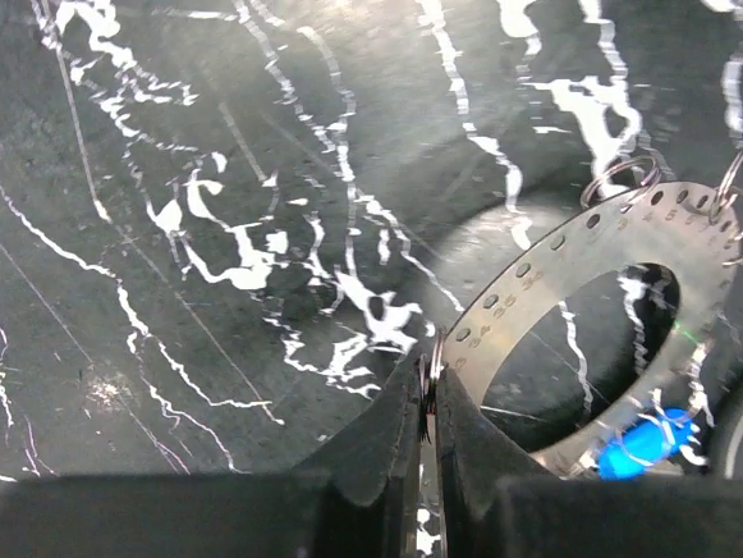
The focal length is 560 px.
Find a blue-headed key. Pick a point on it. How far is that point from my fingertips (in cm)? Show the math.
Where the fingertips would meet: at (427, 378), depth ≈ 14.9 cm
Blue-headed key: at (643, 442), depth ≈ 24.3 cm
Ahead = object depth - fingertip depth = 24.3 - 14.9 = 9.4 cm
Right of the fingertips ≈ 9.4 cm
Down from the fingertips ≈ 4.0 cm
Distance = √(ahead² + right² + down²) = √(9.4² + 9.4² + 4.0²) = 13.9 cm
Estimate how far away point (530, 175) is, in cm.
19.4
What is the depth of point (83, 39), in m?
0.15
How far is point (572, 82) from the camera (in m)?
0.18
